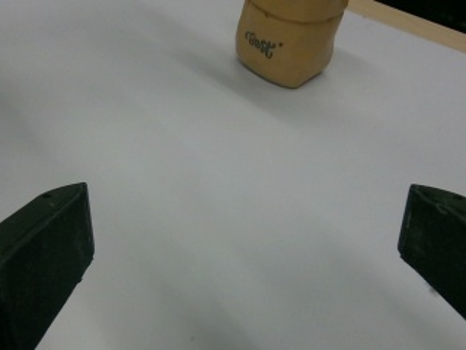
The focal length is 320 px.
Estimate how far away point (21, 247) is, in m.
0.060
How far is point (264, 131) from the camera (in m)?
0.236
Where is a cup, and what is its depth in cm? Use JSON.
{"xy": [289, 40], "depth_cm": 23.6}
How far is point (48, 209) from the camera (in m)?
0.073
